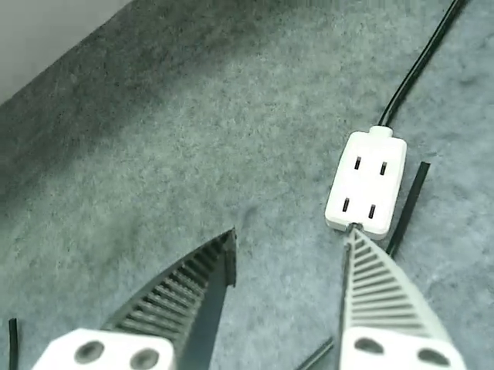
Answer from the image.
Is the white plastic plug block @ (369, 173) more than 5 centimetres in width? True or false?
false

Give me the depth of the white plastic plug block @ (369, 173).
~16.7 centimetres

